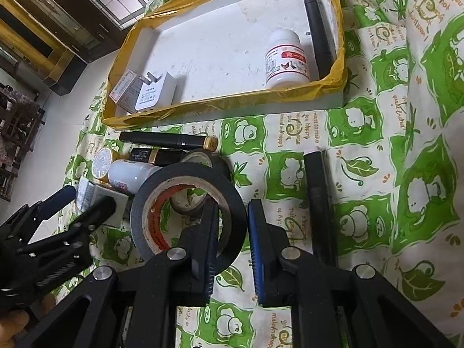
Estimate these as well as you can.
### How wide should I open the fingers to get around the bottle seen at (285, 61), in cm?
Around 3.2cm.

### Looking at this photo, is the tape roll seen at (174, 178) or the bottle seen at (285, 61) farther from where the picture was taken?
The bottle.

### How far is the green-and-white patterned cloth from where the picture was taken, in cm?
Around 7.7cm.

